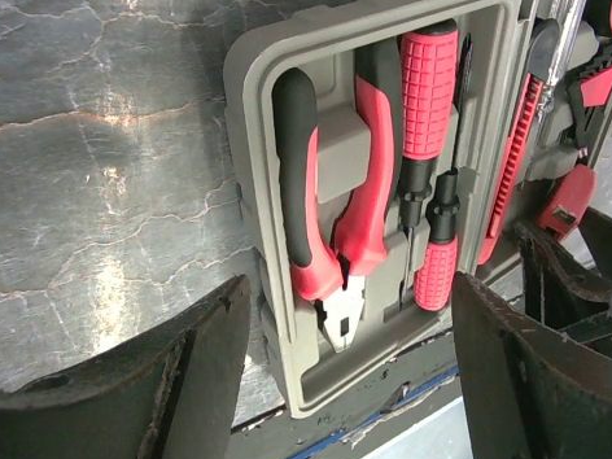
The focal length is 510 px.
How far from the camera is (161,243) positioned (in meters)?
0.185

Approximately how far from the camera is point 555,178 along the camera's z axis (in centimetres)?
30.9

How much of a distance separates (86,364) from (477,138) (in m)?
0.189

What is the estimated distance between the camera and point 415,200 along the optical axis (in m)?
0.223

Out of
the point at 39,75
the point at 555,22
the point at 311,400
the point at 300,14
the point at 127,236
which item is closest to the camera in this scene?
the point at 39,75

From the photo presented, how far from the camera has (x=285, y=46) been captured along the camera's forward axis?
13.6cm

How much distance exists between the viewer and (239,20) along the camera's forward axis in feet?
0.508

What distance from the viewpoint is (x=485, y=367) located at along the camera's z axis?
10.7 cm

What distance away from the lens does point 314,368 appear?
0.859ft

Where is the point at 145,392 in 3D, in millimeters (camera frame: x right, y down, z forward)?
(-23, 24, 77)

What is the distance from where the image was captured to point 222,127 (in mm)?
173

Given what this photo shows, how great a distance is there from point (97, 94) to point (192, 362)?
86 mm

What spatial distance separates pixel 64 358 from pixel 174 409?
12.0cm

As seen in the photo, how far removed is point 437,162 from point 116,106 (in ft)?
0.437

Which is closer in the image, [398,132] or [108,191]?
[108,191]

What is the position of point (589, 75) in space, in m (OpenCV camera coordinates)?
(0.156, -0.085, 0.262)

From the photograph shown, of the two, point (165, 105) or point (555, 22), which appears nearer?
point (165, 105)

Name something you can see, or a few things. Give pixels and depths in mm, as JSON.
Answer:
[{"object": "pliers", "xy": [371, 209], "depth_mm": 203}, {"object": "moulded grey plastic case", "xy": [249, 49], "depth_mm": 137}]
